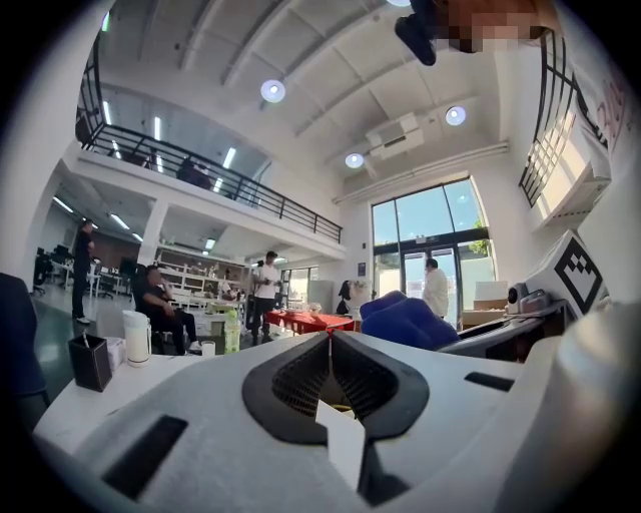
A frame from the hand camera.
1. Depth reading at the point at (x=254, y=330)? (in centimeters) Use a full sentence.
The camera's distance to the point at (x=254, y=330) comes out to 273 cm.
2. Tell me how much more distant the point at (x=306, y=294) is than the point at (x=378, y=272). (in centimeters) Use a full sentence.
The distance from the camera to the point at (x=306, y=294) exceeds that to the point at (x=378, y=272) by 157 cm.
3. Can you tell how far the point at (x=373, y=175) is from the camera? (in centimeters) Use a full sentence.
Relative to the camera, the point at (x=373, y=175) sits at a depth of 472 cm.
4. If I drew a straight line from the point at (x=283, y=154) to the point at (x=254, y=330), how long would it be? (in centimeters) Use a full sentence.
The Euclidean distance from the point at (x=283, y=154) to the point at (x=254, y=330) measures 486 cm.
5. how far away is the point at (x=283, y=154) from the camera in this shot
(in centimeters) Use a full sentence.
The estimated depth of the point at (x=283, y=154) from the camera is 413 cm.
6. Could you check which is nearer to the camera, the point at (x=216, y=317) or the point at (x=305, y=233)? Use a full sentence.
Weighing the point at (x=216, y=317) against the point at (x=305, y=233) for camera distance, the nearer is the point at (x=216, y=317).
7. Could you tell me how far apart the point at (x=216, y=317) and the point at (x=373, y=175) really are? (in centimeters) Use a full sentence.
A straight line from the point at (x=216, y=317) to the point at (x=373, y=175) would be 592 cm long.
8. Please give distance of the point at (x=306, y=294) from the point at (x=305, y=233). (in centimeters) Use a full sentence.
The point at (x=305, y=233) lies at a distance from the point at (x=306, y=294) of about 314 cm.
